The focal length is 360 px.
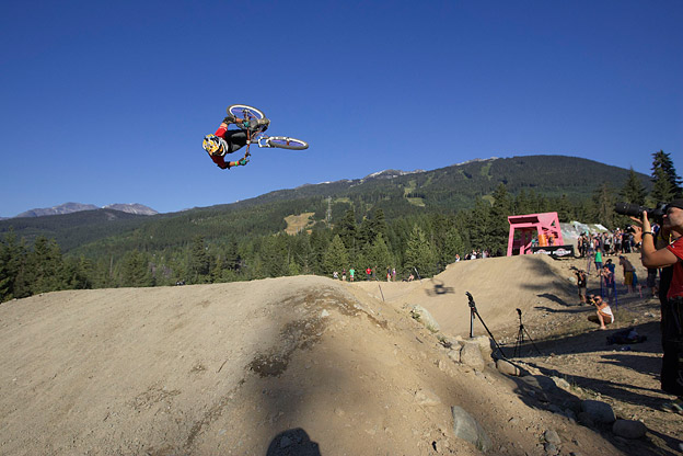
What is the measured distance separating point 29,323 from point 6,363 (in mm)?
3721

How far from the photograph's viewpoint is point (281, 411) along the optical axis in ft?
17.7

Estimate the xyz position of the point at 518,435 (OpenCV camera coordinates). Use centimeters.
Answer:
(271, 318, 546)

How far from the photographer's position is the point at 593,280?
74.6 feet

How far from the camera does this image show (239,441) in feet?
17.0

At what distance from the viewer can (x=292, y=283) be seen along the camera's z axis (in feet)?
33.3

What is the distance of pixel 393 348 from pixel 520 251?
119 ft

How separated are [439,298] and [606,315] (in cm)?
1448

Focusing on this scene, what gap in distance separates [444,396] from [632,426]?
2859mm

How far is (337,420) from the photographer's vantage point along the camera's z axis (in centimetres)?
509

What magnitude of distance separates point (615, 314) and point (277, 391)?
16.2 m

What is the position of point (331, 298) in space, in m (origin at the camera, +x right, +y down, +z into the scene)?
(-0.25, 1.67, 8.46)

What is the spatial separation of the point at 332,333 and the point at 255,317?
7.66 ft

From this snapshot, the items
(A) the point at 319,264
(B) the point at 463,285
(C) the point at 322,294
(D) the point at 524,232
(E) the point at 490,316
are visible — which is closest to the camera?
(C) the point at 322,294

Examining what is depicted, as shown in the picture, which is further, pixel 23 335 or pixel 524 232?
pixel 524 232

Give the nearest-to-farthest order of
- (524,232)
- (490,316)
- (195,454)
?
(195,454)
(490,316)
(524,232)

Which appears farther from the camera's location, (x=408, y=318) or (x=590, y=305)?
(x=590, y=305)

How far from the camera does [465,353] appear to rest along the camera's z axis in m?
7.86

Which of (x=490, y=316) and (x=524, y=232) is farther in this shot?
(x=524, y=232)

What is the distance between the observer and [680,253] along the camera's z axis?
192 inches

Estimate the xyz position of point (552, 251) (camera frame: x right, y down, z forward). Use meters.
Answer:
(17.83, 1.99, 30.20)

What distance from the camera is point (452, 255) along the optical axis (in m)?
69.4

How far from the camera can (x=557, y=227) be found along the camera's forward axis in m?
35.8
